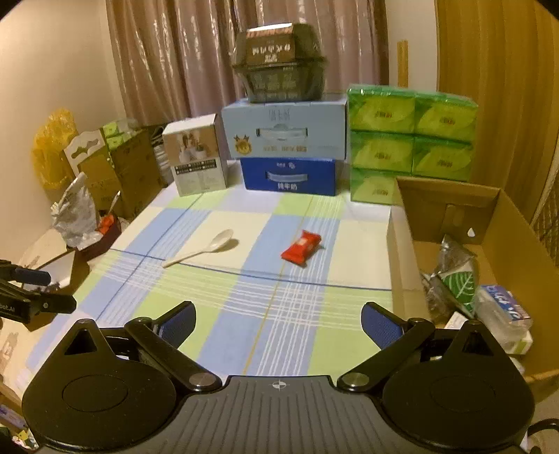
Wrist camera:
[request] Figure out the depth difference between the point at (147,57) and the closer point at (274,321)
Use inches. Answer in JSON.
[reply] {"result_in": 37.4}
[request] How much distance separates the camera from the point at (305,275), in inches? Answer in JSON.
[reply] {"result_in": 16.4}
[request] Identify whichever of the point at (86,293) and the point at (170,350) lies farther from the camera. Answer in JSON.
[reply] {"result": "point at (86,293)"}
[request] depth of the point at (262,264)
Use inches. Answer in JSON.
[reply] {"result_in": 17.6}
